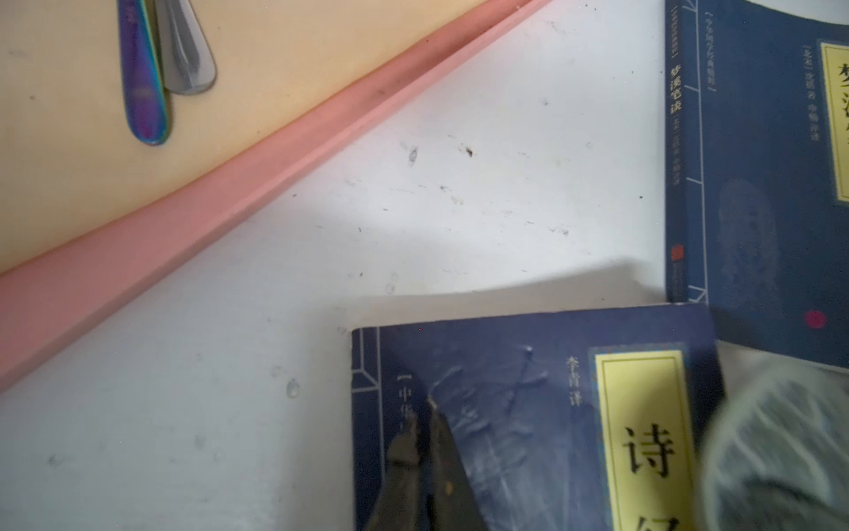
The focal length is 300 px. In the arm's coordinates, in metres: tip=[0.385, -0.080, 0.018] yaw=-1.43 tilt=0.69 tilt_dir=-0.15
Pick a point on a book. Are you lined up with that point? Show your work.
Book: pixel (576, 401)
Where the gripper would land if it went straight down: (424, 428)
Error right in the picture ≈ 0.045 m
Error up in the picture ≈ 0.009 m
Picture right, in the arm's axes = (cos(yaw), sin(yaw)) = (cos(-1.43), sin(-1.43)) = (0.140, -0.990)
Picture up, in the arm's axes = (-sin(yaw), cos(yaw)) = (0.990, 0.140)
Move = error right × picture right + error up × picture up = 0.045 × (0.140, -0.990) + 0.009 × (0.990, 0.140) = (0.015, -0.043) m
Goal = tip + move = (0.385, -0.080) + (0.015, -0.043) = (0.400, -0.123) m
Length of the move = √(0.015² + (-0.043)²) = 0.046 m
Lined up (within 0.02 m)? 0.046 ≥ 0.02, so no
